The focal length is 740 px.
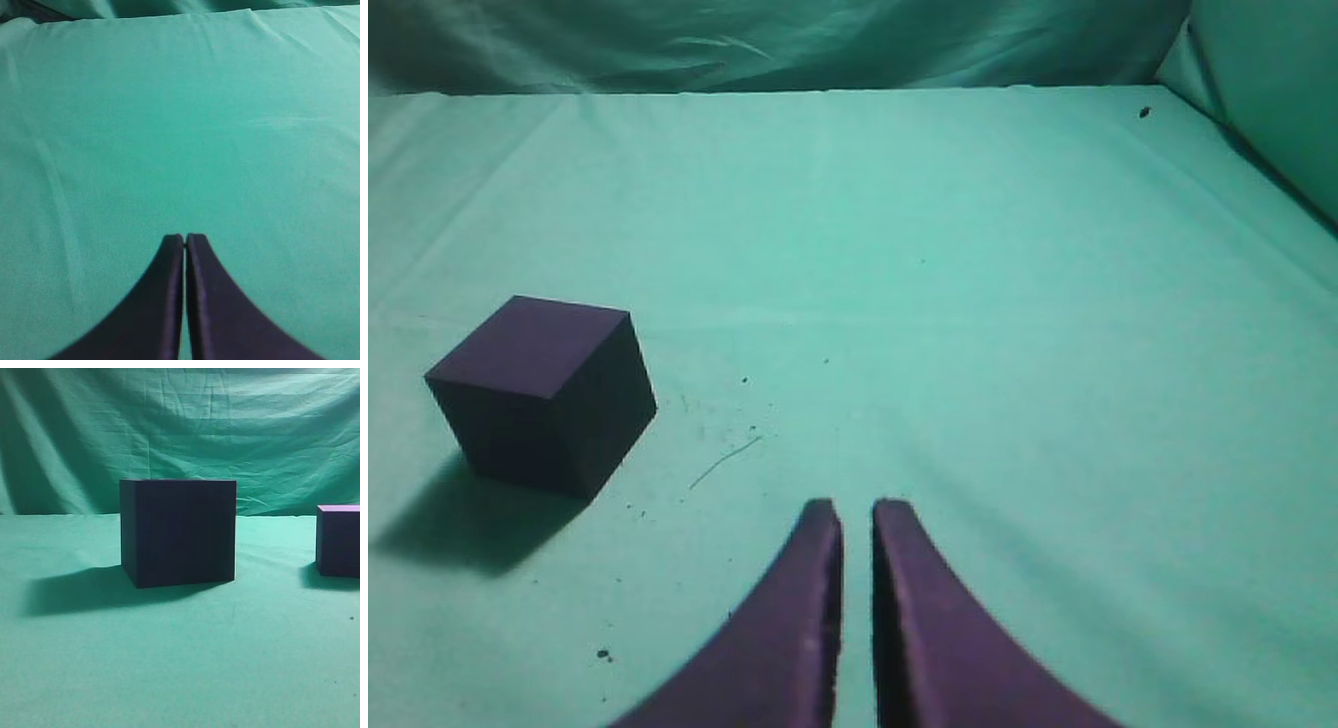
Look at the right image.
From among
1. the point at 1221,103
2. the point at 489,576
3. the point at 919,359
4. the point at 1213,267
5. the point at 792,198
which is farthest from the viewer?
the point at 1221,103

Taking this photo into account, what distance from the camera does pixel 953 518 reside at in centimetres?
28.2

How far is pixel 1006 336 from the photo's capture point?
37.0 centimetres

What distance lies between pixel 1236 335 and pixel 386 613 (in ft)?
1.24

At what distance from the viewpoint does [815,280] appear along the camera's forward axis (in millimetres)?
418

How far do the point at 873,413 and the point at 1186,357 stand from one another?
0.499 feet

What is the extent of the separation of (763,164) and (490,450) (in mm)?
313

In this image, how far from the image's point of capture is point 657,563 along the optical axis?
0.27 metres

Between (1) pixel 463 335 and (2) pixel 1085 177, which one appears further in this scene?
(2) pixel 1085 177

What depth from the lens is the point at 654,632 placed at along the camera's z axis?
24.9 centimetres

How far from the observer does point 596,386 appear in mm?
287

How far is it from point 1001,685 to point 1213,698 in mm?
198

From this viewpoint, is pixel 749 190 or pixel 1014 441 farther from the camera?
pixel 749 190

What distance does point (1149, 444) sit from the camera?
0.31 metres

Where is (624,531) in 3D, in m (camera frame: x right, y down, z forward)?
(-0.088, 0.074, 0.283)

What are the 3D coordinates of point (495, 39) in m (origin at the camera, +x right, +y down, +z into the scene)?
(-0.329, -0.272, 0.686)

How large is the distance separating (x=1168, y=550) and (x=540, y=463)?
0.773 feet

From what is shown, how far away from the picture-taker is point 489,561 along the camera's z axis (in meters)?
0.27

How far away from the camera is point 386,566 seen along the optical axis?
0.27 metres

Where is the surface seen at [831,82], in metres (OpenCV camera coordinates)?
(-0.023, -0.234, 0.688)

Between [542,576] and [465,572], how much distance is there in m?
0.03

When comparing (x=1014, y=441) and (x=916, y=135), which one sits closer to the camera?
(x=1014, y=441)

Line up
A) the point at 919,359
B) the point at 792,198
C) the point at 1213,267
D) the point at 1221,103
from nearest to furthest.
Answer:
the point at 919,359 < the point at 1213,267 < the point at 792,198 < the point at 1221,103
